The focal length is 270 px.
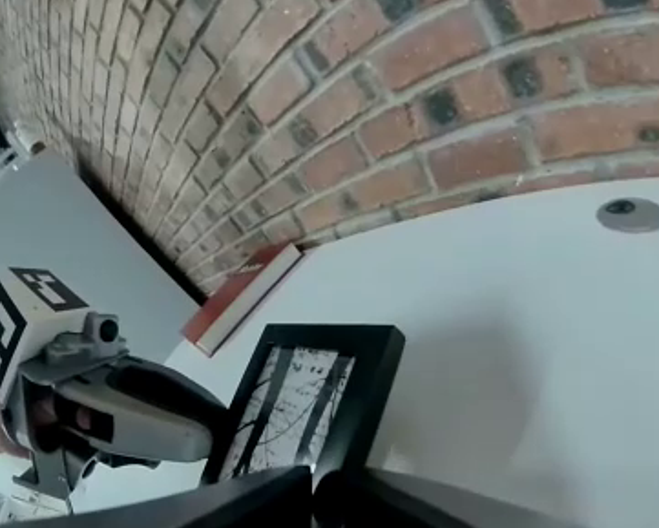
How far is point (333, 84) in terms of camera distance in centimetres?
31.9

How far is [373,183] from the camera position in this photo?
1.241 feet

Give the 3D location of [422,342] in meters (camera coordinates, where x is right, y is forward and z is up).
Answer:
(0.068, 0.187, -0.055)

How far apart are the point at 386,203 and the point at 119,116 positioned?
655mm

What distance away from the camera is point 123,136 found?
2.004 feet

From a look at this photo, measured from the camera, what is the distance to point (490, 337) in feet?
0.515

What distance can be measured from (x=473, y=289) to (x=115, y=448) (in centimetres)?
27.0

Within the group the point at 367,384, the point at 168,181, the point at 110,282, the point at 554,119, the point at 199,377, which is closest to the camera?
the point at 367,384

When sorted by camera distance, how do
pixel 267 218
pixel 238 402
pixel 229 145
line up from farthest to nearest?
pixel 267 218 > pixel 229 145 > pixel 238 402

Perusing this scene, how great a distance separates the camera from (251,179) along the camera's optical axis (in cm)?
50.0

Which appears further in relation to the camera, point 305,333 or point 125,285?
point 125,285

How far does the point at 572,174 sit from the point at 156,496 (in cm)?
55.6

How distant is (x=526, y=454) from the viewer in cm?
9.0

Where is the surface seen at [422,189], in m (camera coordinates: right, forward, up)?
(0.114, 0.344, 0.096)

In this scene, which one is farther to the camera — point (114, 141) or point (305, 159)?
point (114, 141)

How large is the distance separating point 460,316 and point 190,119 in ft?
1.760

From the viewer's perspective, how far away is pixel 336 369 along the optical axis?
123 mm

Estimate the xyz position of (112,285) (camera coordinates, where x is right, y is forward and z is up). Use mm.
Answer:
(-716, 790, -36)

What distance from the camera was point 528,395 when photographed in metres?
0.112

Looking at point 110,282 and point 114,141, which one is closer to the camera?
point 114,141

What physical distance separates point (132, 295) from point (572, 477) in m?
1.081

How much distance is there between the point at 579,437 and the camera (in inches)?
3.17

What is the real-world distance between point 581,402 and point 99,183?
1329mm
